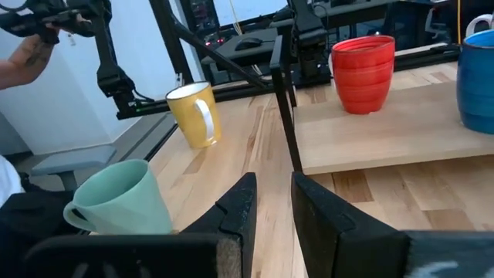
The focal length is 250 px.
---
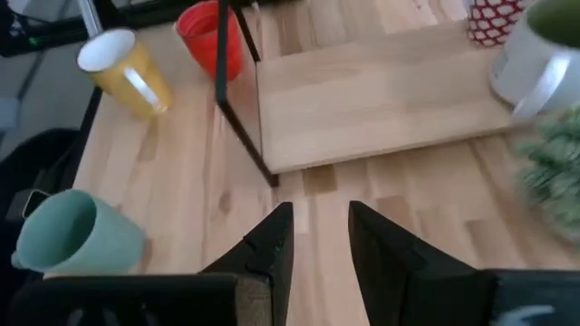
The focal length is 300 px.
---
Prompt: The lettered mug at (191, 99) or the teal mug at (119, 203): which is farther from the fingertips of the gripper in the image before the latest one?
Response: The lettered mug.

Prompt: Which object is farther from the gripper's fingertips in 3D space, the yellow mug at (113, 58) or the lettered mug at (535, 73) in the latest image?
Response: The yellow mug.

